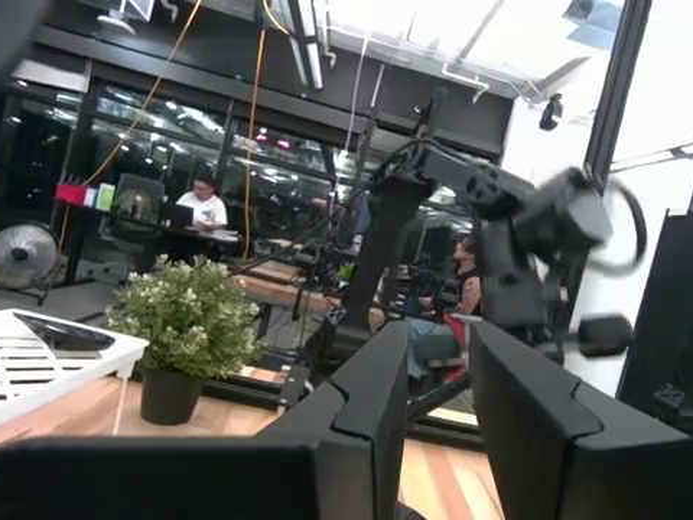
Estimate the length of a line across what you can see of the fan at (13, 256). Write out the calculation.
Actual size ~ 46.7 cm
Edges: (6, 289), (21, 224)
Size in the image = sqrt((21 - 6)**2 + (289 - 224)**2) = 67 px
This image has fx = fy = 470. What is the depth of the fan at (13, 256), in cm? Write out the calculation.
Distance = focal length * actual size / size in the image = 470 * 46.7 / 67 = 327.6 cm
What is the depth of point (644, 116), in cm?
331.0
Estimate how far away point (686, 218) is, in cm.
250.8
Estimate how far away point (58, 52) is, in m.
3.829
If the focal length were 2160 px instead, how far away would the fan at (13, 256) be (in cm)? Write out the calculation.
Distance = focal length * actual size / size in the image = 2160 * 46.7 / 67 = 1505.6 cm
